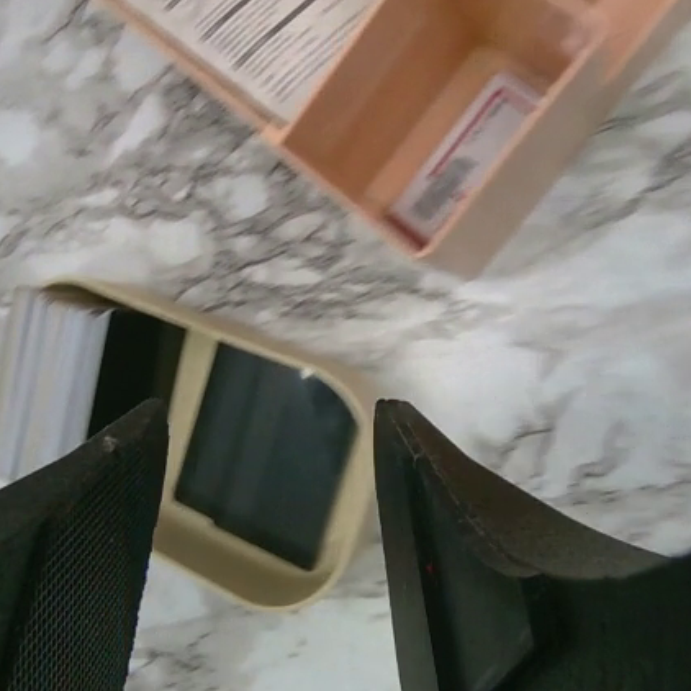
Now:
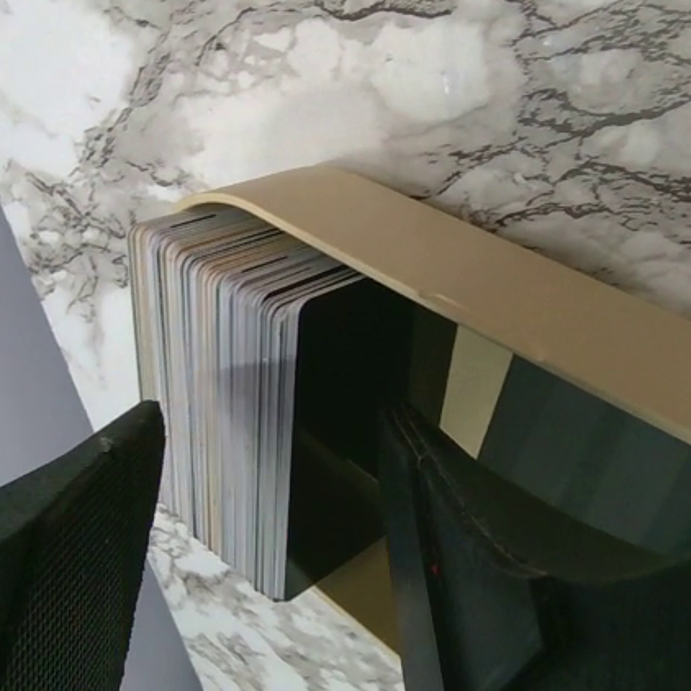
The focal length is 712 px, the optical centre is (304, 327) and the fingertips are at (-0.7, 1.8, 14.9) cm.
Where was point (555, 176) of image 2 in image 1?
[227, 288]
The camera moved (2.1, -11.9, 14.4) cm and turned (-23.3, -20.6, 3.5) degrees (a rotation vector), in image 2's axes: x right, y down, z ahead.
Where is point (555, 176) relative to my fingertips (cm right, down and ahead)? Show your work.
Match in image 1: (227, 288)
Lens distortion: small
Without the rotation = (227, 288) rotated by (23.3, 20.6, -3.5) degrees = (485, -39)
Shift in y = -39 - 176 = -215 px
Pixels from centre = -39 - 327 = -366 px
Depth = (focal length * move down - pixels from centre * move ahead) / shift = (712 * (-11.9) - (-366) * 14.4) / (-215) = (-8472.8 - (-5270.4)) / (-215) = -3202.4 / (-215) = 14.9 cm
Right of the camera = (x - centre x) * depth / focal length = (555 - 304) * 14.9 / 712 = 5.3 cm
Down from the camera = (y - centre y) * depth / focal length = (176 - 327) * 14.9 / 712 = -3.2 cm
From the fingertips = (right, down, depth) - fingertips = (5.3, -3.2, 14.9) - (-0.7, 1.8, 14.9) = (6.0, -5.0, 0.0) cm
If I closed now, would that point be between the fingertips? no
